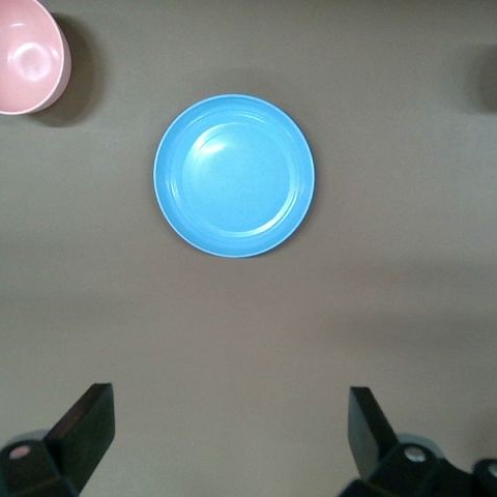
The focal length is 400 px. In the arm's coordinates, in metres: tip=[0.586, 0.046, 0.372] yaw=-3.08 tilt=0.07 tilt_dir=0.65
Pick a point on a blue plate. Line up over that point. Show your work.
Blue plate: pixel (234, 176)
Going straight down, the gripper lands at: (266, 253)
Error right in the image ≈ -0.040 m
Error up in the image ≈ 0.099 m
Image right, in the arm's axes = (cos(yaw), sin(yaw)) = (cos(-3.08), sin(-3.08)) = (-0.998, -0.062)
Image up, in the arm's axes = (-sin(yaw), cos(yaw)) = (0.062, -0.998)
Move = error right * image right + error up * image up = -0.040 * (-0.998, -0.062) + 0.099 * (0.062, -0.998) = (0.046, -0.096) m
New position = tip + move = (0.586, 0.046) + (0.046, -0.096) = (0.632, -0.050) m
Length of the move = sqrt(0.046^2 + (-0.096)^2) = 0.106 m
Lined up before the move (within 0.02 m)? 0.106 >= 0.02, so no
